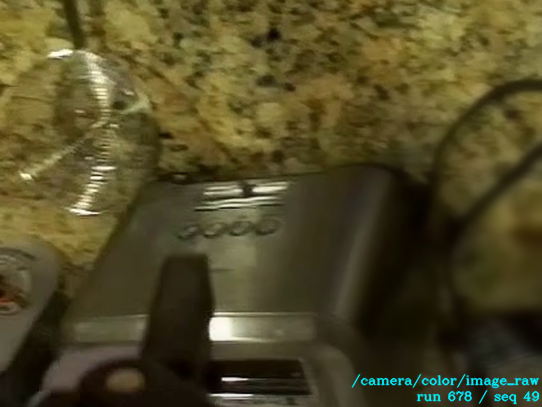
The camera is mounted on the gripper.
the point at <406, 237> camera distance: 31.1 inches.
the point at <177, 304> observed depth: 5.5 inches.
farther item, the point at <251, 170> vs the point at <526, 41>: The point at <251, 170>.
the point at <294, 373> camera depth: 27.7 inches.
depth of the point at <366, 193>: 30.2 inches.
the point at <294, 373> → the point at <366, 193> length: 6.3 inches.
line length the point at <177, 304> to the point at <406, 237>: 26.1 inches.
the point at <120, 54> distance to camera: 31.5 inches.
